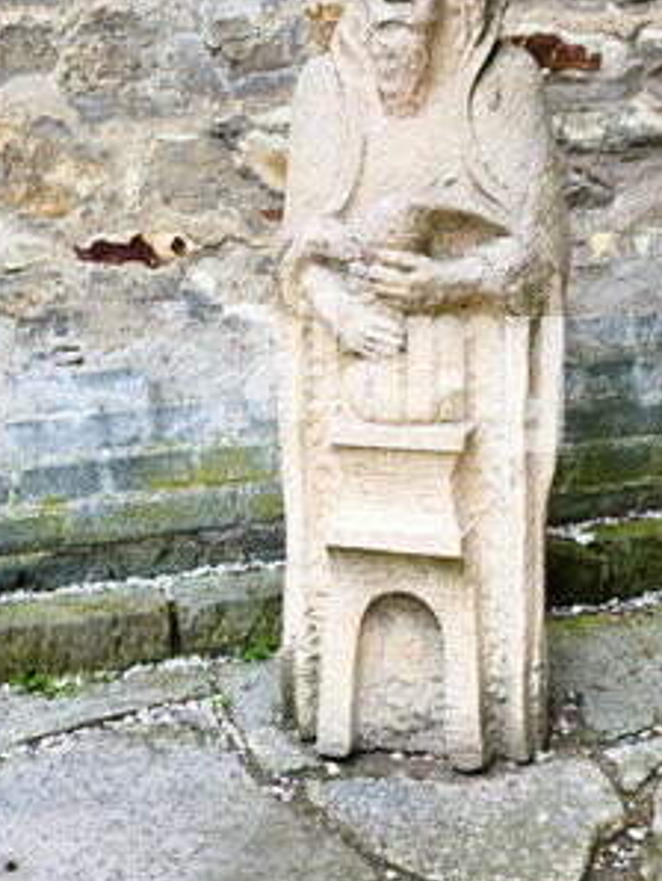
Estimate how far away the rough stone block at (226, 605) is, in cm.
385.0
